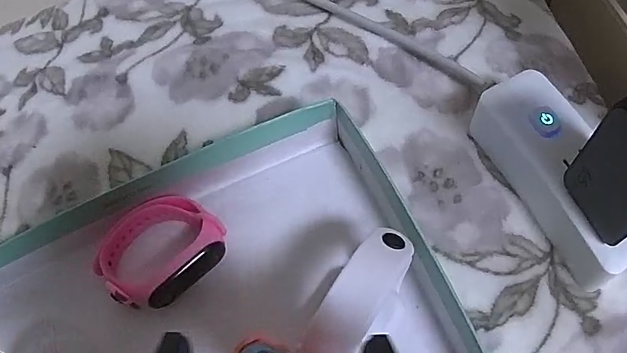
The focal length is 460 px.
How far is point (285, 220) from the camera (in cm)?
22.6
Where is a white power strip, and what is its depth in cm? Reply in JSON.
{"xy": [525, 124], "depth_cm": 20.0}
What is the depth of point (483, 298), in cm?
19.7
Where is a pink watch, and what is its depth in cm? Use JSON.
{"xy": [198, 258], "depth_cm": 20.7}
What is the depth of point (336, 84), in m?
0.259
